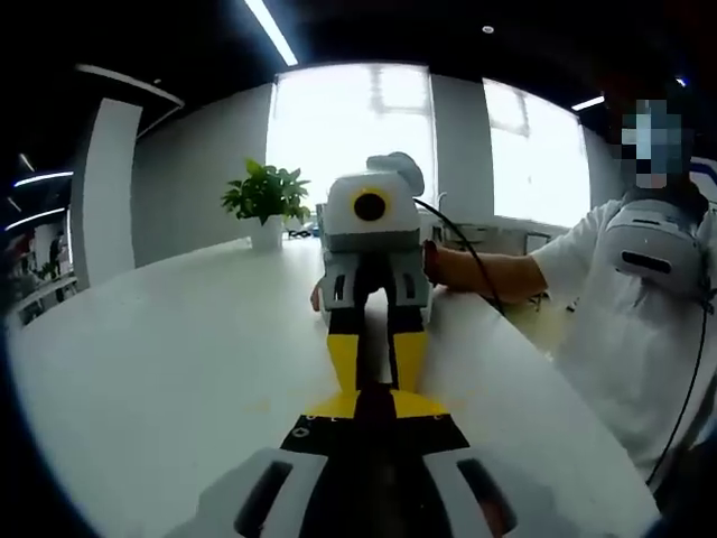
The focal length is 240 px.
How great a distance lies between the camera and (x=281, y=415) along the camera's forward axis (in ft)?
0.41

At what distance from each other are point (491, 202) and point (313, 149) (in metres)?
1.91

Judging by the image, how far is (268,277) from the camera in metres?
0.44

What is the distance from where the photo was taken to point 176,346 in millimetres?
180

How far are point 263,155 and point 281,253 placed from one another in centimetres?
193.1

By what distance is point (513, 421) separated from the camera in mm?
112

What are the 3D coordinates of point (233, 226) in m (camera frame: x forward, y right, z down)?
(2.158, -1.435, -0.573)

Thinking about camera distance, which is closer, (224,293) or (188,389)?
(188,389)

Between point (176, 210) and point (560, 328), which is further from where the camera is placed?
point (176, 210)

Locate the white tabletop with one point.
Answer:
(168,359)

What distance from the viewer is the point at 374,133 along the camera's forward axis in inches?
80.22

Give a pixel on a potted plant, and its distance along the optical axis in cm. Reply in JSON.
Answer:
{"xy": [267, 202], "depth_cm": 77.6}

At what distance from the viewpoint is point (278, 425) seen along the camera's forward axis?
115mm

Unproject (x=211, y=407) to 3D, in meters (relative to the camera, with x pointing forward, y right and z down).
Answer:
(0.115, -0.106, 0.084)

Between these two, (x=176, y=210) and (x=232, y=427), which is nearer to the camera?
(x=232, y=427)

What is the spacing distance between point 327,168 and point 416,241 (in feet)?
7.33

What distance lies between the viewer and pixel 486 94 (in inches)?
73.19

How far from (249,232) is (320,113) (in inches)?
74.89

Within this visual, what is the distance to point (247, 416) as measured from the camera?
0.12 m
